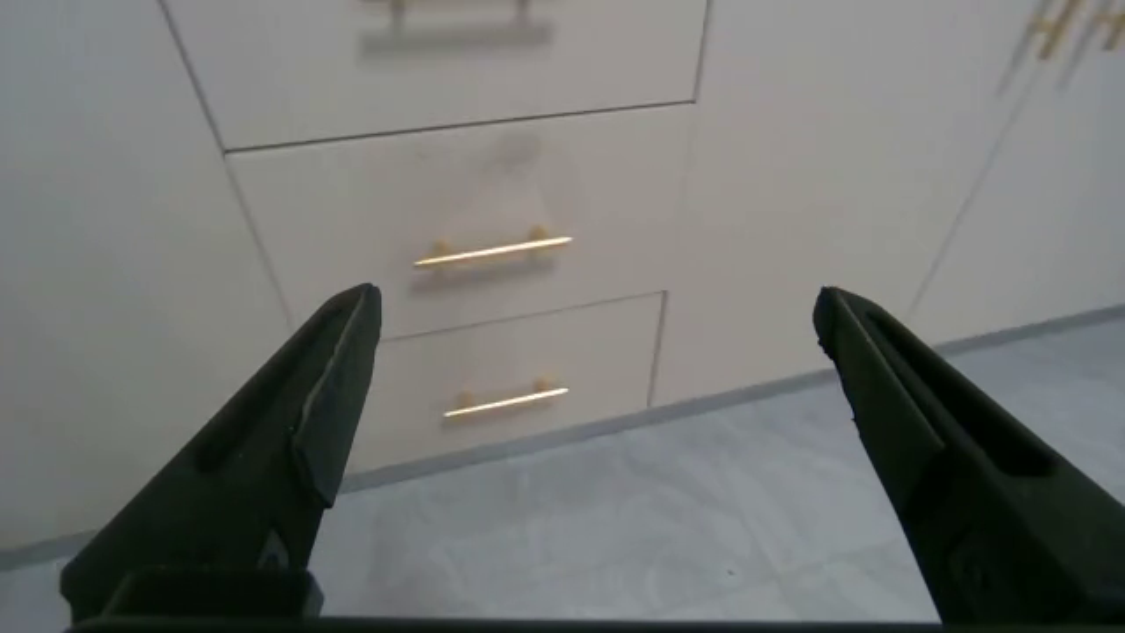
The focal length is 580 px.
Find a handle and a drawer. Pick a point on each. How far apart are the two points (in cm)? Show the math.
Handle: at (545, 392), depth ≈ 77.4 cm
Drawer: at (322, 69), depth ≈ 43.2 cm
Gap across the image ≈ 33.2 cm
Depth gap = 77.4 - 43.2 = 34.2 cm
Distance = sqrt(gap across the image^2 + depth gap^2) = sqrt(33.2^2 + 34.2^2) = 47.7 cm
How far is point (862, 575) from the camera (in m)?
0.679
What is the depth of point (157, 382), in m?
0.589
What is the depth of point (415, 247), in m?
0.563
